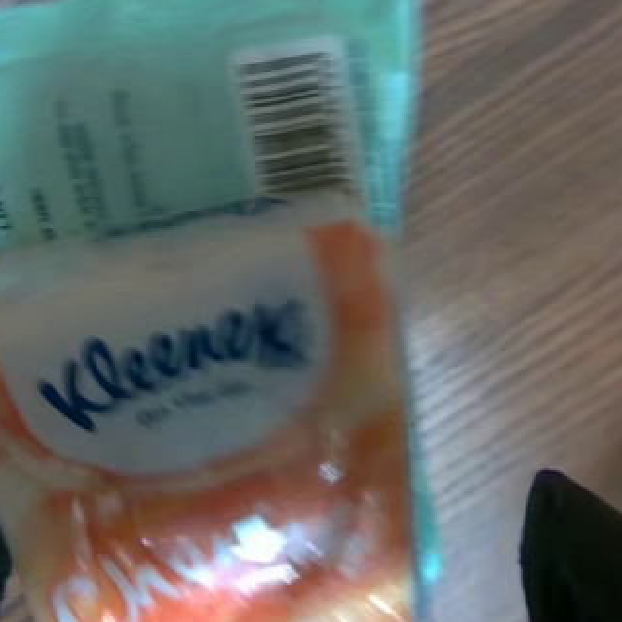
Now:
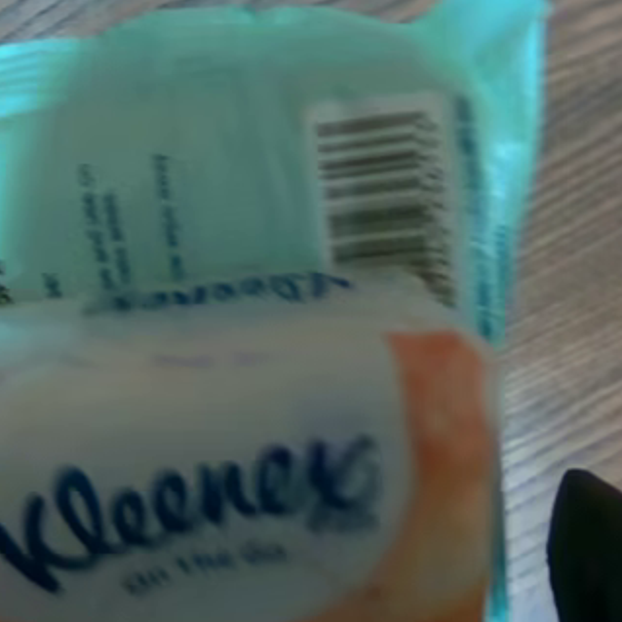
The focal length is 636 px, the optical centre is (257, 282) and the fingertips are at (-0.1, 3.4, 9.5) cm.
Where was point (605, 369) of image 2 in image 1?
[528, 300]
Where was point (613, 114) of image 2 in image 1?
[518, 69]
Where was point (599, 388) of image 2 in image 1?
[525, 318]
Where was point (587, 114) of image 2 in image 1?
[496, 70]
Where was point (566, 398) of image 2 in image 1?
[496, 328]
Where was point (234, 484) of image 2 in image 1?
[205, 340]
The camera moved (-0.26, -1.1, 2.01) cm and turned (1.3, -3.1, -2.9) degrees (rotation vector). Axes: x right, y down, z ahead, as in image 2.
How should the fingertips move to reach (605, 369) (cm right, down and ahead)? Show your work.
Match in image 1: (528, 300)
Lens distortion: small
Corrected for the turn = (528, 300) rotated by (-1.3, 3.1, 2.9) degrees = (568, 330)
Parallax in y = 330 - 369 = -39 px
Pixels from centre = 330 - 282 = 48 px
Depth = (focal length * move down - pixels from centre * move ahead) / parallax = (636 * (-1.1) - 48 * 2.01) / (-39) = (-699.6 - 96.48) / (-39) = -796.08 / (-39) = 20.4 cm
Right of the camera = (x - centre x) * depth / focal length = (605 - 257) * 20.4 / 636 = 11.2 cm
Down from the camera = (y - centre y) * depth / focal length = (369 - 282) * 20.4 / 636 = 2.8 cm
From the fingertips = (right, down, depth) - fingertips = (11.2, 2.8, 20.4) - (-0.1, 3.4, 9.5) = (11.3, -0.6, 10.9) cm
Would the fingertips close on that exact spot? no
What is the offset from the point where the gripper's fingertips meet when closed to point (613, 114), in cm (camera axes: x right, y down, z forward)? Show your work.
Match in image 1: (518, 69)
Lens distortion: small
Corrected for the turn = (518, 69) rotated by (-1.3, 3.1, 2.9) degrees = (567, 94)
Parallax in x = 567 - 613 = -46 px
Pixels from centre = 567 - 257 = 310 px
Depth = (focal length * move right - pixels from centre * move ahead) / parallax = (636 * (-0.26) - 310 * 2.01) / (-46) = (-165.36 - 623.1) / (-46) = -788.46 / (-46) = 17.1 cm
Right of the camera ~ 9.7 cm
Down from the camera ~ -4.6 cm
From the fingertips = (right, down, depth) - fingertips = (9.7, -4.6, 17.1) - (-0.1, 3.4, 9.5) = (9.8, -8.0, 7.6) cm
Would the fingertips close on that exact spot? no
